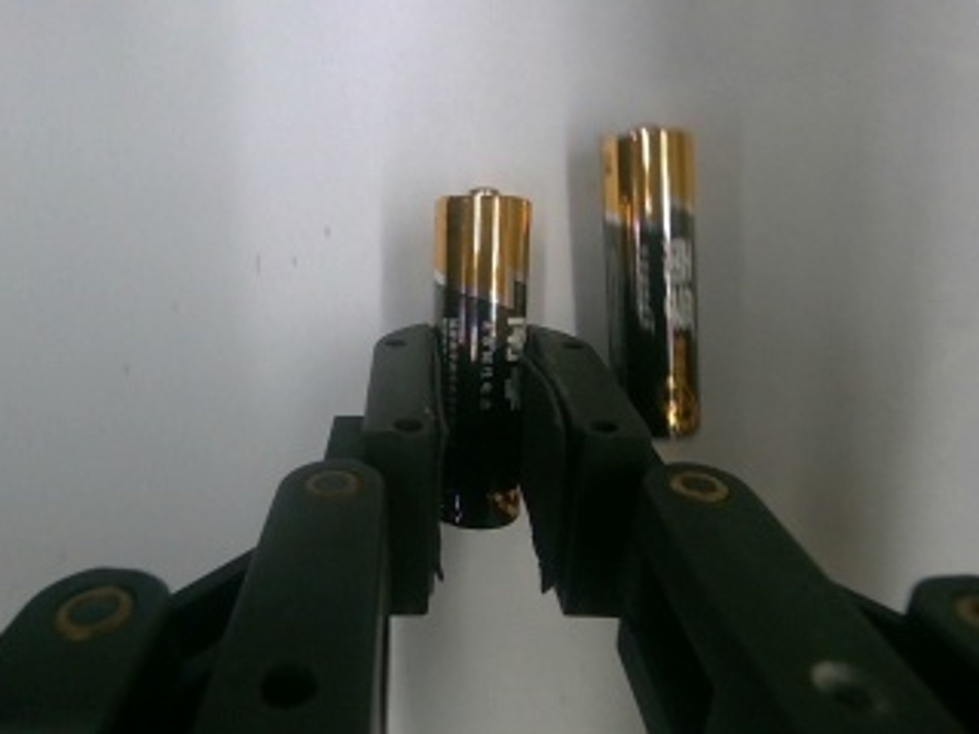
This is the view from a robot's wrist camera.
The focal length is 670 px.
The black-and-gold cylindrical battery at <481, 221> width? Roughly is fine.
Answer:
0.01 meters
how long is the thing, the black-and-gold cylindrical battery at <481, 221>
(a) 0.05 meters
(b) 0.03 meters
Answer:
a
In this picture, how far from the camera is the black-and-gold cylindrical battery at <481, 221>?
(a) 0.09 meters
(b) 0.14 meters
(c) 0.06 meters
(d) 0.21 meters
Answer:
a
